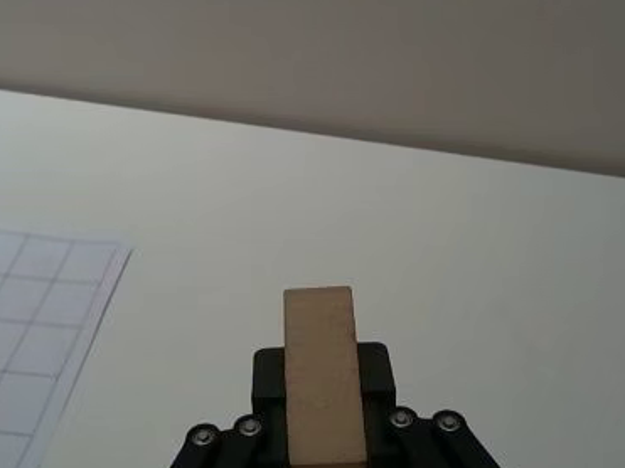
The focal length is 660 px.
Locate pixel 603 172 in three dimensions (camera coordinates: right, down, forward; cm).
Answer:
(18.8, -4.0, 42.4)

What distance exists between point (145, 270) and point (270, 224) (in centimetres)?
7.1

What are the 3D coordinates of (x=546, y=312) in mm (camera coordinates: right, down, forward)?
(117, 39, 334)

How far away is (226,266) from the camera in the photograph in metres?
0.349

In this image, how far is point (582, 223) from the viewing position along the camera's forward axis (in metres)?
0.374

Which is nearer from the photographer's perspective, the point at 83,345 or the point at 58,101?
the point at 83,345

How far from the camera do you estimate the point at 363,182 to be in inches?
15.45

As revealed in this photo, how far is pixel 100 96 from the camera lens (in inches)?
17.78

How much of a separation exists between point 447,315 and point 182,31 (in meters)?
0.237

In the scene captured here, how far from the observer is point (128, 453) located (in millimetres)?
281

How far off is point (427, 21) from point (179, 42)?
0.512ft

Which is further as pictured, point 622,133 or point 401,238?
point 622,133

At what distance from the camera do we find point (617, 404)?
0.302 meters

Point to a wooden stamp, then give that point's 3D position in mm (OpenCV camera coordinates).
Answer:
(320, 374), at (2, 32, 154)

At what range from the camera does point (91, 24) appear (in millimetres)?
418

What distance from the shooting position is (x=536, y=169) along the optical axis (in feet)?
1.319

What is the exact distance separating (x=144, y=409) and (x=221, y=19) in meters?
0.235

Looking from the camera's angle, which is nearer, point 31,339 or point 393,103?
point 31,339
